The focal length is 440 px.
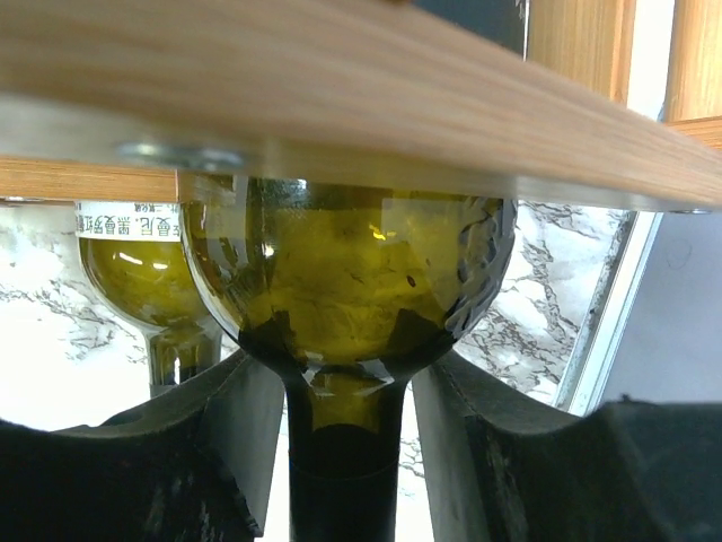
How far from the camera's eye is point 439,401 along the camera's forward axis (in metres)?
0.093

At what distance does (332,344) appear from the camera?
81 millimetres

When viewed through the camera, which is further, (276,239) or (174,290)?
(174,290)

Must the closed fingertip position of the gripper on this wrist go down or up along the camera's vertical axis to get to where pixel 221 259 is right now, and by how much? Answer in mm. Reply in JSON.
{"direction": "up", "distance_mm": 22}

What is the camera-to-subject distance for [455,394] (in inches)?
3.34

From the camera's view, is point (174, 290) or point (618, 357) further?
point (618, 357)

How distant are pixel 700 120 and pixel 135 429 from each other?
0.114 m

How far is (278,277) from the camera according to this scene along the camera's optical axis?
0.261 feet

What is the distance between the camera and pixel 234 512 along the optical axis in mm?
91

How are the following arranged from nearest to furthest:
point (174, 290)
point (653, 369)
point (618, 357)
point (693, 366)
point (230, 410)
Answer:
point (230, 410) < point (174, 290) < point (693, 366) < point (653, 369) < point (618, 357)

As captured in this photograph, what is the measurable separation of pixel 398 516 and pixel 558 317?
157 mm

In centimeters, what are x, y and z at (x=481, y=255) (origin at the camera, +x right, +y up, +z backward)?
(2.1, 0.3, -8.1)

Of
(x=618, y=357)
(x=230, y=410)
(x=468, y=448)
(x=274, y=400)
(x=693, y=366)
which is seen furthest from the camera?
(x=618, y=357)

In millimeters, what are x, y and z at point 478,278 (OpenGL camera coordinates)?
(21, -1, -82)

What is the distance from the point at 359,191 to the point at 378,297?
1.9 centimetres

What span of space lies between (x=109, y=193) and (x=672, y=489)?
0.118 meters

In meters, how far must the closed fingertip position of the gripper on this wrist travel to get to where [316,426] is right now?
0.052

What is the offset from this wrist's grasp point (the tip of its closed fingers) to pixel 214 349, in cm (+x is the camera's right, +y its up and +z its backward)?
(-5.8, -1.2, -3.8)

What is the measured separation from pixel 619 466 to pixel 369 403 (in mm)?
68

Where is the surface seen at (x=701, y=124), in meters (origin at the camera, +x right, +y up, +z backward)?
(0.065, 0.029, -0.085)

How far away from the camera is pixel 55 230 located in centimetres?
26.9

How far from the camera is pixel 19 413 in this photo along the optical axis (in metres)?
0.286

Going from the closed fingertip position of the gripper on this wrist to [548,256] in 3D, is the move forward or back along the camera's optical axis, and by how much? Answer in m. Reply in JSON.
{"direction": "forward", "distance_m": 0.100}

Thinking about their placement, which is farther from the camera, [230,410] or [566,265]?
[566,265]

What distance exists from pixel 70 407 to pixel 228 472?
10.18 inches

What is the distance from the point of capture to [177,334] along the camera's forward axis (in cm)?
17.7

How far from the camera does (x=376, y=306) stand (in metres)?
0.078
